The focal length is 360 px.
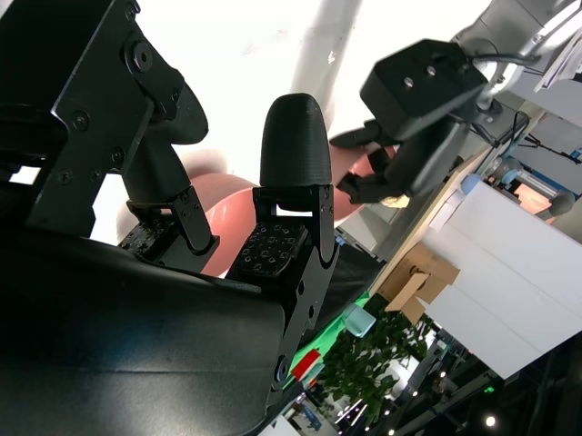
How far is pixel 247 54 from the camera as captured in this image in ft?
0.985

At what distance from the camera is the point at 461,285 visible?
7.518 feet

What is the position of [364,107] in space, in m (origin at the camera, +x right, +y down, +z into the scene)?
(0.117, -0.186, 0.591)

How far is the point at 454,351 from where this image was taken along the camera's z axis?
3998mm

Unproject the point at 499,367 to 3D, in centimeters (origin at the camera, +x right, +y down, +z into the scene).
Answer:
(136.9, 97.7, 235.4)

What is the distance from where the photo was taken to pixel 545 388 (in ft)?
11.156

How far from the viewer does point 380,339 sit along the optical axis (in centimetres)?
398.1

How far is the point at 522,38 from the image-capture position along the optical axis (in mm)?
277

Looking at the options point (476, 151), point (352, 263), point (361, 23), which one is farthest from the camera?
point (476, 151)

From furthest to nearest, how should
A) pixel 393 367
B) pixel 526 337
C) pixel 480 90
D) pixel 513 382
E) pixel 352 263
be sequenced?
pixel 393 367 > pixel 513 382 > pixel 526 337 > pixel 352 263 > pixel 480 90

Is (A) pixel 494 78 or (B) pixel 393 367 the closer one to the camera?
(A) pixel 494 78

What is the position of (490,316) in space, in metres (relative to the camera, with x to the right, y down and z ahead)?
(1.252, 0.612, 2.258)

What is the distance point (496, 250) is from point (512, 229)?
0.157m

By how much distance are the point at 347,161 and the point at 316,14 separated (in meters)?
0.151

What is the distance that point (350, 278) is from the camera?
45.80 inches

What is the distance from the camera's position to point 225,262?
406 millimetres

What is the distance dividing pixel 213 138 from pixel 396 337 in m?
4.010

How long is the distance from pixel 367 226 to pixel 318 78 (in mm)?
2009

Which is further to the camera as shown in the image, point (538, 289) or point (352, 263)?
point (538, 289)

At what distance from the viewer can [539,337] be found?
2.140 m

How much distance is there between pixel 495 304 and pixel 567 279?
16.61 inches

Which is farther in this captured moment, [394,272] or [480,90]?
[394,272]

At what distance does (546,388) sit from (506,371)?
5.199 feet
